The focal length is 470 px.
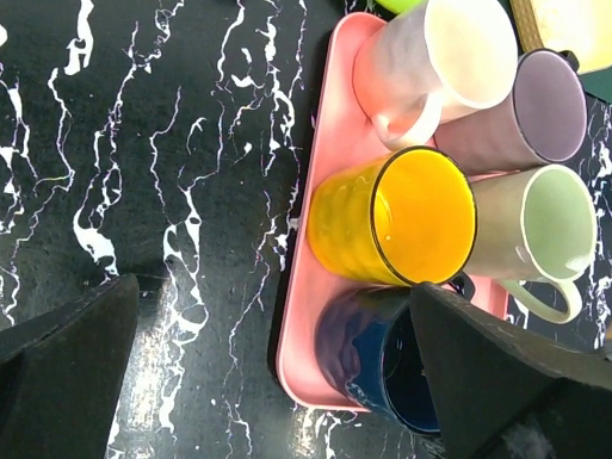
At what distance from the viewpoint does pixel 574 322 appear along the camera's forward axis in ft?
1.63

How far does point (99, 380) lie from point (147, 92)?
0.23 m

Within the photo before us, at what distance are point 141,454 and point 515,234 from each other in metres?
0.29

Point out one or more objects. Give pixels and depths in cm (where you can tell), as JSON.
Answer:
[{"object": "purple mug", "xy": [533, 118], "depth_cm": 34.8}, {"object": "yellow mug", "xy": [389, 214], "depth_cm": 36.7}, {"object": "pink mug", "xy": [437, 53]}, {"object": "pale green mug", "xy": [538, 231], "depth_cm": 39.0}]

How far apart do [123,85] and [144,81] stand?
14 mm

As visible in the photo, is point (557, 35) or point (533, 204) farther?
point (557, 35)

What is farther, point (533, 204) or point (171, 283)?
point (533, 204)

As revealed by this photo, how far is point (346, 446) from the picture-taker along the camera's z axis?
353 millimetres

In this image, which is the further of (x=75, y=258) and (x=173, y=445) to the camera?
(x=173, y=445)

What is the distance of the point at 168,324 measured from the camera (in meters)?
0.29

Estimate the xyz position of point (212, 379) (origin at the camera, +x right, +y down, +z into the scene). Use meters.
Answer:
(-0.062, 0.100, 0.306)

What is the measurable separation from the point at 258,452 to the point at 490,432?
25.8 cm

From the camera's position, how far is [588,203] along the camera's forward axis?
0.37 metres

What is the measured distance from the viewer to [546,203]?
1.242 ft

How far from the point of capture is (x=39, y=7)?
26.8 cm

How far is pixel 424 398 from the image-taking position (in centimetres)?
31.7

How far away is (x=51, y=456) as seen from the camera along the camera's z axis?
88 millimetres

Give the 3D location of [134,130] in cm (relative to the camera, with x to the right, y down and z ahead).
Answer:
(-11.0, -6.3, 29.1)
